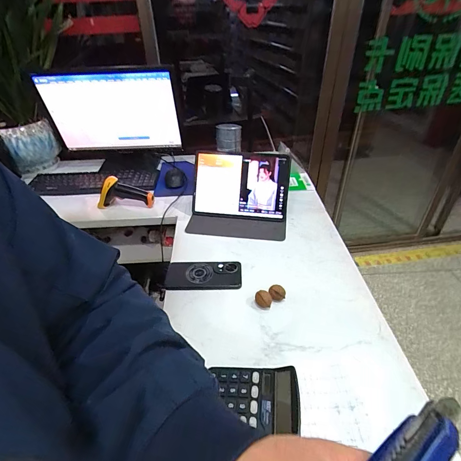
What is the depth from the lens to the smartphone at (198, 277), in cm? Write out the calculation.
Edges: (165, 275), (241, 275)
Real size across the line of sight ~ 16.6 cm
Size in pixels = 241 - 165 = 76 px
Focal length ~ 300 px
Distance from the camera = focal length * real size / size in pixels = 300 * 16.6 / 76 = 65.5 cm
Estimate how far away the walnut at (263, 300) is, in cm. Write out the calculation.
Edges: (263, 290), (263, 309)
Real size across the line of sight ~ 3.8 cm
Size in pixels = 309 - 290 = 19 px
Distance from the camera = focal length * real size / size in pixels = 300 * 3.8 / 19 = 60.0 cm
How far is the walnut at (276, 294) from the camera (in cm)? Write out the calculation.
Edges: (268, 292), (285, 292)
Real size across the line of sight ~ 3.5 cm
Size in pixels = 285 - 268 = 17 px
Distance from the camera = focal length * real size / size in pixels = 300 * 3.5 / 17 = 61.8 cm
